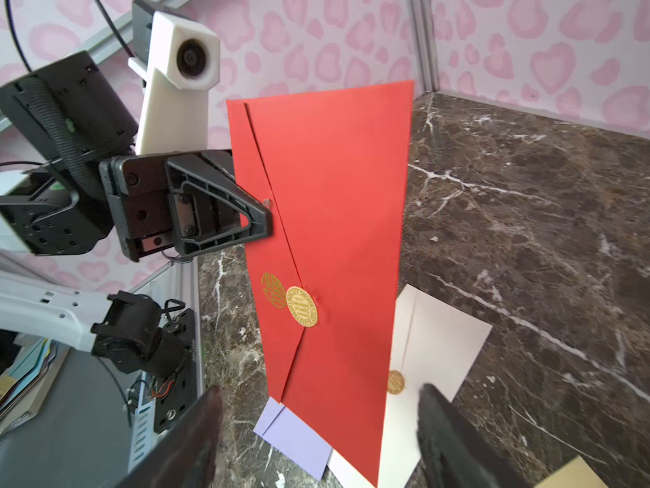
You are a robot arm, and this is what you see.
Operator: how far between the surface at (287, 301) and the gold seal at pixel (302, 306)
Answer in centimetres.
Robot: 1
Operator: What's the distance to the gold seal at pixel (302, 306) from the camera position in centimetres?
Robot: 16
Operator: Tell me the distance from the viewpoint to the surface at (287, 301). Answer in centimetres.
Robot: 17
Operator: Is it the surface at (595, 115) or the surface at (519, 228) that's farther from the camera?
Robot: surface at (595, 115)
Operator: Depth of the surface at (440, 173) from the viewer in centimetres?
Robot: 49
